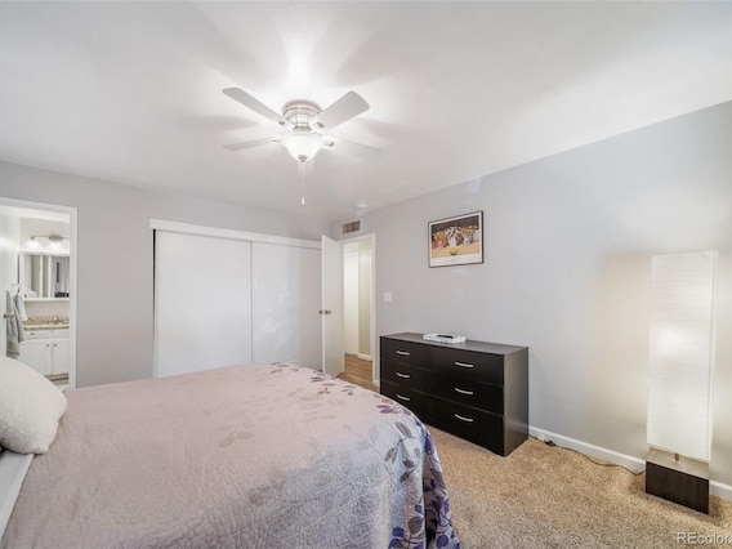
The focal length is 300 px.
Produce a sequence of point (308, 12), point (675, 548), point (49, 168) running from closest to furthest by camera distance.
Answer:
point (308, 12), point (675, 548), point (49, 168)

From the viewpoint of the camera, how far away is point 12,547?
0.59m

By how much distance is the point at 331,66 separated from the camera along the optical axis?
1446 millimetres

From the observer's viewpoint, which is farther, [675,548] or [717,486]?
[717,486]

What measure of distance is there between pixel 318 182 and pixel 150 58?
1.77 meters

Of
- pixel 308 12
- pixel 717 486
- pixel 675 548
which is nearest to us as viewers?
pixel 308 12

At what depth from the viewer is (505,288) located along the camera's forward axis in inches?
111

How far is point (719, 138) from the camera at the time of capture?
1.93m

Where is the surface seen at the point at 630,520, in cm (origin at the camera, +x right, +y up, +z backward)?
(140, -131, -170)

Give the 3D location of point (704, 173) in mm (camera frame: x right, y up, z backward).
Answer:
(2052, 618, -1977)

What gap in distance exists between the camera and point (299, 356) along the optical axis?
4.30m

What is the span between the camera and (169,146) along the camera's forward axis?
2.18 metres

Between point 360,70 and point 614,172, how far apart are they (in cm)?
199

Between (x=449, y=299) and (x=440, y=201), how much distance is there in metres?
1.06

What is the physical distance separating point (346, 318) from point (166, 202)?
377 cm

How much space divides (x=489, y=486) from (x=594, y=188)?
2.22m

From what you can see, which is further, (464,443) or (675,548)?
(464,443)

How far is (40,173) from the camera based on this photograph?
248 centimetres

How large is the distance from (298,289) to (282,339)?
29.2 inches

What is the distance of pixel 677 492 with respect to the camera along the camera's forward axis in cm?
181

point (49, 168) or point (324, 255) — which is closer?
point (49, 168)

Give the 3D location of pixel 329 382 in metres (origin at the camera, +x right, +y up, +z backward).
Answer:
(-0.23, -0.65, -1.81)

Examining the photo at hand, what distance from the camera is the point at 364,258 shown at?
5832 mm
